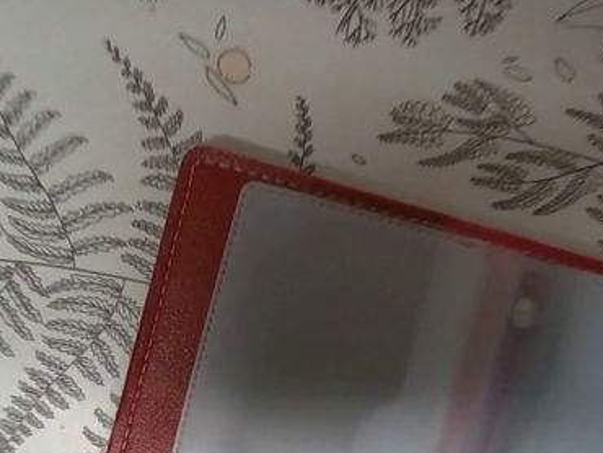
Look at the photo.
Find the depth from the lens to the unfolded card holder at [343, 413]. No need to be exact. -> About 14 centimeters.
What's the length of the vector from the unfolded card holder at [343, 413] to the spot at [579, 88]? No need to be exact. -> About 9 centimeters.
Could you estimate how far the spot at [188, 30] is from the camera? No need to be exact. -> About 14 centimeters.
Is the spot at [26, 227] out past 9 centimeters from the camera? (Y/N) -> Y.
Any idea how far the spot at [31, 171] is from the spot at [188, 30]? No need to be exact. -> About 5 centimeters.
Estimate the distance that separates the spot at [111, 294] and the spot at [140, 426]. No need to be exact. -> About 3 centimeters.
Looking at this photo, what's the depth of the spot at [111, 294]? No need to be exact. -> About 14 centimeters.
